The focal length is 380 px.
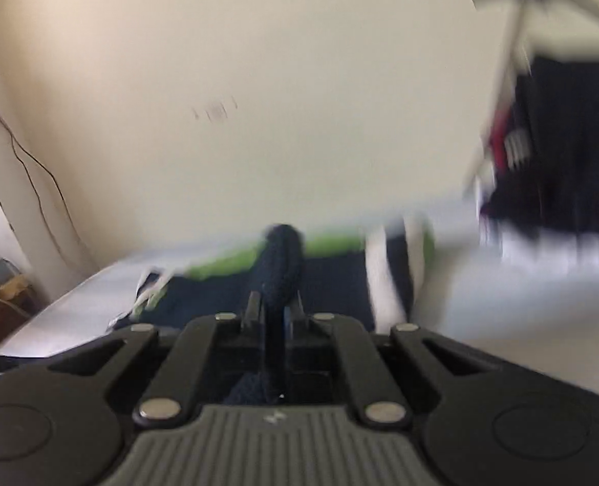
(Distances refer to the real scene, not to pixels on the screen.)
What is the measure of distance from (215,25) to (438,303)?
0.449 meters

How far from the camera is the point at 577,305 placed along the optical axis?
27.9cm

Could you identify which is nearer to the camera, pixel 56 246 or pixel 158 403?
pixel 158 403

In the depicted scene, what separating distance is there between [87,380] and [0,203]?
0.866 m

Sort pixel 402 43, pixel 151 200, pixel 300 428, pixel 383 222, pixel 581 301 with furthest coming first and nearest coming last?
pixel 151 200 → pixel 383 222 → pixel 402 43 → pixel 581 301 → pixel 300 428

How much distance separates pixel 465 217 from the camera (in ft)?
1.500

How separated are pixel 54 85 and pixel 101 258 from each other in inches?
15.63

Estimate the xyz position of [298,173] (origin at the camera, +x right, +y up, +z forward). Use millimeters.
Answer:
(-2, 96, 522)

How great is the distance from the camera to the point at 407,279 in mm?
340

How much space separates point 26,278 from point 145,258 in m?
0.337

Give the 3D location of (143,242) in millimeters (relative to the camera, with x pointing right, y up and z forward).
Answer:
(-305, -1, 710)

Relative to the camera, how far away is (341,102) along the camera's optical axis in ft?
1.477

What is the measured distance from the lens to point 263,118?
1.642 feet

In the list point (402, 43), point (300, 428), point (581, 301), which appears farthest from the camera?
point (402, 43)

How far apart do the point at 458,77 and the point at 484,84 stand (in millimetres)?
31

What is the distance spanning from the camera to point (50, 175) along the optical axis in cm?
73.2

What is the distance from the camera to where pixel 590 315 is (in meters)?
0.260

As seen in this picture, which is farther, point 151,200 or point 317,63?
point 151,200

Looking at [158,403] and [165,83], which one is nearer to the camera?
[158,403]

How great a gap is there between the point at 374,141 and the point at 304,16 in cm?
18.0

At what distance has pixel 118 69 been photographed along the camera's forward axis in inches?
21.41

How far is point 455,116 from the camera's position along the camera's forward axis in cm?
40.5

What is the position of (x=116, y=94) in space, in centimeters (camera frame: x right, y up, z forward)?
(-31.2, 25.2, 56.9)
